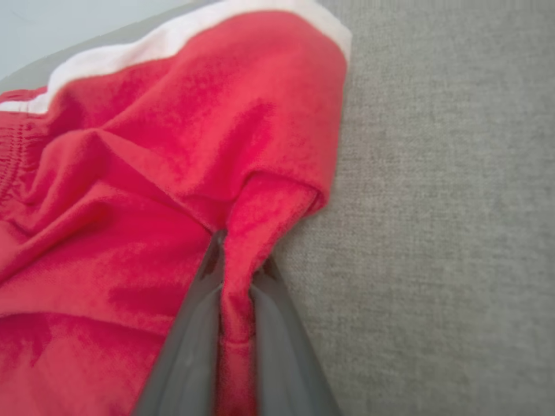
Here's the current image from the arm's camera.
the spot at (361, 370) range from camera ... 0.074 m
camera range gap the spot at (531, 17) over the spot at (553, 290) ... 0.038 m
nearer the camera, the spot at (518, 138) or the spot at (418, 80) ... the spot at (518, 138)
